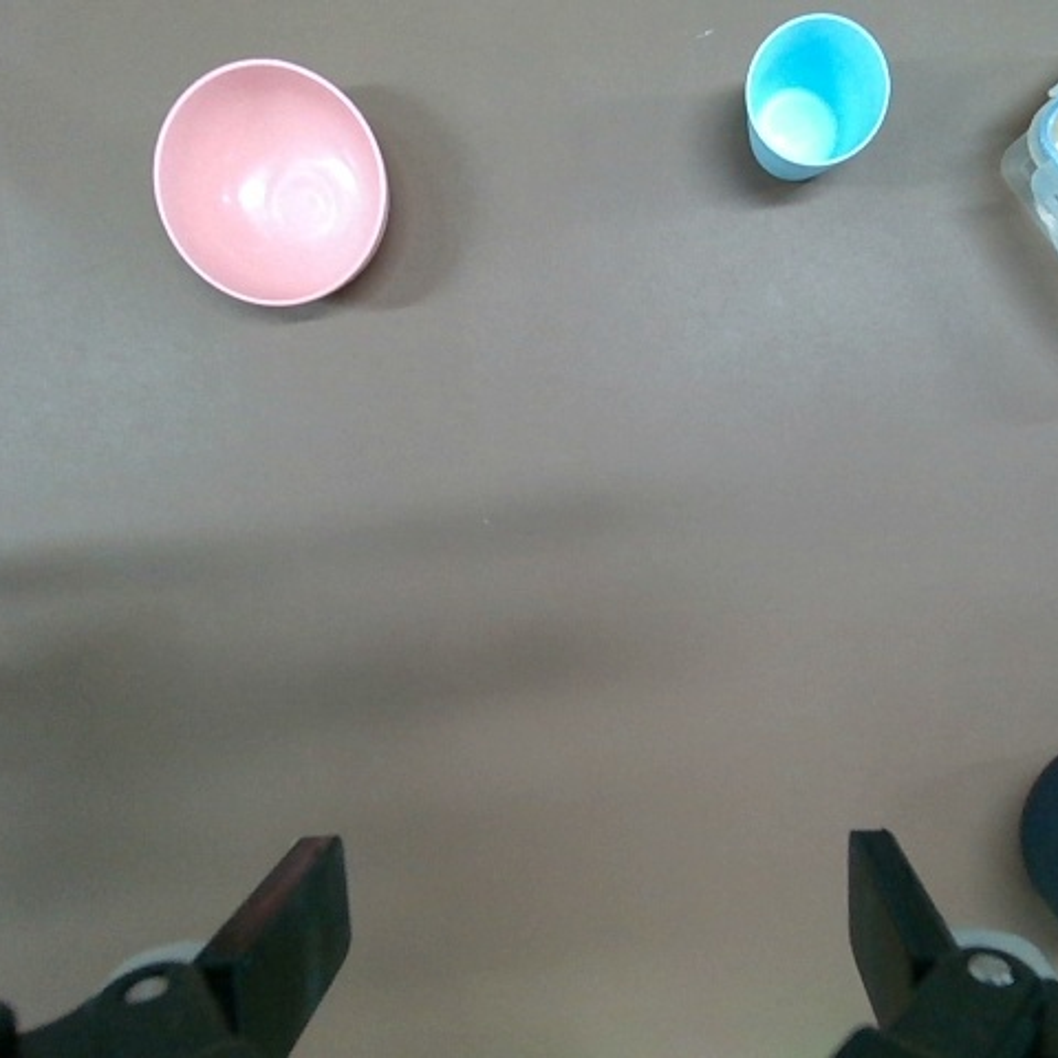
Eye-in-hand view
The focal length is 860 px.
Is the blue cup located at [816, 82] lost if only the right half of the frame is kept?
no
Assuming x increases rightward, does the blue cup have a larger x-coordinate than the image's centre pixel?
yes
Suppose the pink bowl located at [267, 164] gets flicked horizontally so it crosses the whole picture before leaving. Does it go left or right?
right
